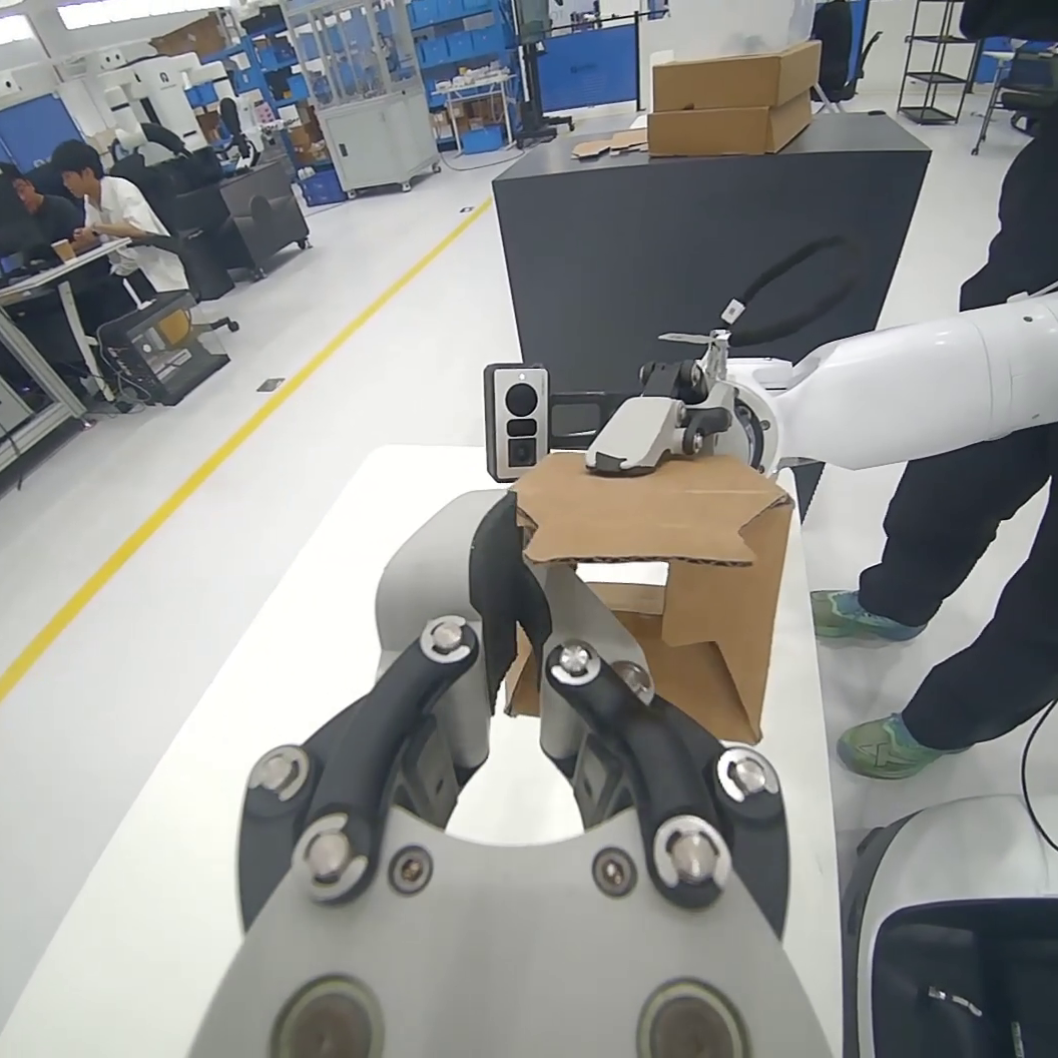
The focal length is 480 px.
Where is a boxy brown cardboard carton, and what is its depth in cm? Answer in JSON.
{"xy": [770, 78], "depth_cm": 66.7}
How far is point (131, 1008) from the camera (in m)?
0.32
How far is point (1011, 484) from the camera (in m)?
0.63
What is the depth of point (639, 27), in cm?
449.9
